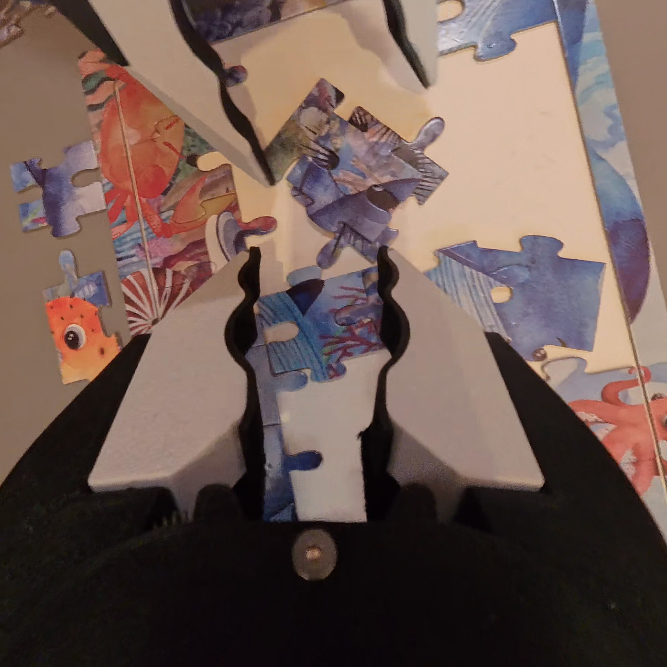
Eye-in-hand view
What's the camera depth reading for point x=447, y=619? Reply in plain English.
About 4.9 cm from the camera.
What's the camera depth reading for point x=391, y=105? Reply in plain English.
About 15.1 cm from the camera.
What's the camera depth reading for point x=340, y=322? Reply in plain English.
About 16.4 cm from the camera.
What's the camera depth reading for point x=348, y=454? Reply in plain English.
About 17.0 cm from the camera.
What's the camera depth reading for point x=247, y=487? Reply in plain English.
About 17.7 cm from the camera.
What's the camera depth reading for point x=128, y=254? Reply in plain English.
About 17.3 cm from the camera.
